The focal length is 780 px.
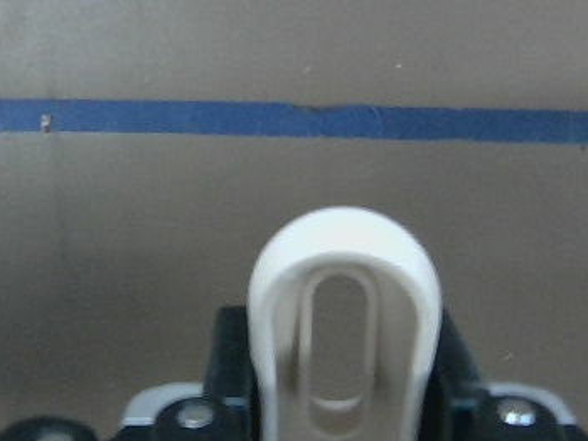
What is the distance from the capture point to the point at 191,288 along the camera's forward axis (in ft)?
0.787

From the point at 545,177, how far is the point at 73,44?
0.466 ft

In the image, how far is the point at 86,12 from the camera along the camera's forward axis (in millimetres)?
221

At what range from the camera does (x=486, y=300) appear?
0.236m

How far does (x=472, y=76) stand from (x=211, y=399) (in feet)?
0.464

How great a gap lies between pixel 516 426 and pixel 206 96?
0.484 feet

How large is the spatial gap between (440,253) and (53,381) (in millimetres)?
128

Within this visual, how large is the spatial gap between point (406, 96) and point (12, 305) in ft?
0.451

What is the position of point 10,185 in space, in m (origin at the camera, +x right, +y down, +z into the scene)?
(-0.086, -0.011, 0.235)

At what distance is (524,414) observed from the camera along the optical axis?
10.6cm

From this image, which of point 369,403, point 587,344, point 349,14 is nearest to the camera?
point 369,403

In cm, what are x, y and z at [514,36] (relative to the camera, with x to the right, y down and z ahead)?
(6.2, -5.2, 21.6)

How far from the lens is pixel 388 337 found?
0.140 meters

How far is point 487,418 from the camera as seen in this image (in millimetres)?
106

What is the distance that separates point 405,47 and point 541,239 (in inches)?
2.72

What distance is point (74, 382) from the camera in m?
0.250

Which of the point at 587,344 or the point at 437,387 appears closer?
the point at 437,387

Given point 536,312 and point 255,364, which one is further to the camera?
point 536,312

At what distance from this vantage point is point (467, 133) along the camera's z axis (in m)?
0.224

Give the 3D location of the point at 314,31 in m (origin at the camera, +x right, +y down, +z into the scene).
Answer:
(0.006, -0.054, 0.219)

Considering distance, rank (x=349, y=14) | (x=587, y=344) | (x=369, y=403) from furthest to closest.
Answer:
1. (x=587, y=344)
2. (x=349, y=14)
3. (x=369, y=403)

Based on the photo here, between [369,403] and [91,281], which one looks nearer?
[369,403]

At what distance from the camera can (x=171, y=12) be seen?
0.721 feet
